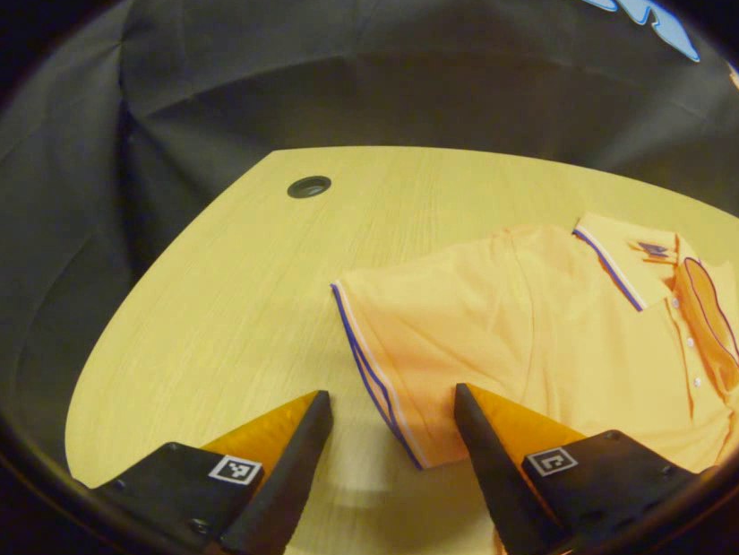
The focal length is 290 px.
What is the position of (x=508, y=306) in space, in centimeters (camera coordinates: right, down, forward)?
(10.0, 2.5, 18.8)

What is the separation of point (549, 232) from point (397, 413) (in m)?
0.232

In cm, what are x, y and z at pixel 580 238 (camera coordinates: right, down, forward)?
(21.1, -4.2, 22.8)

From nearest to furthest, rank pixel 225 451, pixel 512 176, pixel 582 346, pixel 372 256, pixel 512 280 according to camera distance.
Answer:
1. pixel 225 451
2. pixel 582 346
3. pixel 512 280
4. pixel 372 256
5. pixel 512 176

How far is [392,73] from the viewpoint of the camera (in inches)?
12.70

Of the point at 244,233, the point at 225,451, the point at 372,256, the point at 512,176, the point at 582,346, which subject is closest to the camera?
the point at 225,451

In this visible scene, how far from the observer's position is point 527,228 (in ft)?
0.833

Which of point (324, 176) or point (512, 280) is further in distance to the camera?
point (324, 176)

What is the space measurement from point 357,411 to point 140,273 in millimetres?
813

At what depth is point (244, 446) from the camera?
8.3 centimetres

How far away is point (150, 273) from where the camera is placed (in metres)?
0.264

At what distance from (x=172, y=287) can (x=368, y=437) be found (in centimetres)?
24.4

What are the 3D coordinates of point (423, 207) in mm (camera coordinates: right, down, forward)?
(58, -86, 298)

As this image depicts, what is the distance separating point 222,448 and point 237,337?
4.95 inches

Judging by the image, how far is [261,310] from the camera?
21.3cm

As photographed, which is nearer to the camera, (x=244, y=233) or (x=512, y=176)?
(x=244, y=233)

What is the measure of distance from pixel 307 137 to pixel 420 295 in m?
0.401

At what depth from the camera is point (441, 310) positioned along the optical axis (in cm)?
19.4

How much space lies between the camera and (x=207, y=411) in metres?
0.148

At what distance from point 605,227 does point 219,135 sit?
0.649 meters

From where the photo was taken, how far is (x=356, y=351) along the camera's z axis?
17.8 cm

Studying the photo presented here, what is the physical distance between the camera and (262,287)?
9.14 inches
